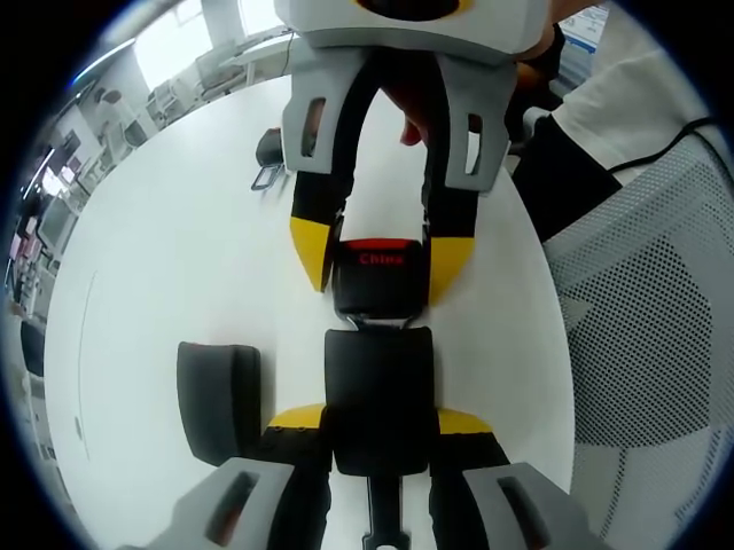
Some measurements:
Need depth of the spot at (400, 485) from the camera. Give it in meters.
about 0.094 meters
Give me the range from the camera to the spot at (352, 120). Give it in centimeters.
about 9.2 centimeters
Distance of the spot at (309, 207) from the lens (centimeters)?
about 10.8 centimeters
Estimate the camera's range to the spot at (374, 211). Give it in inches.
about 6.5 inches
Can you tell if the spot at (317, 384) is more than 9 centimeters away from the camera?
yes
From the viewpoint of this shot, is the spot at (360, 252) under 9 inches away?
yes
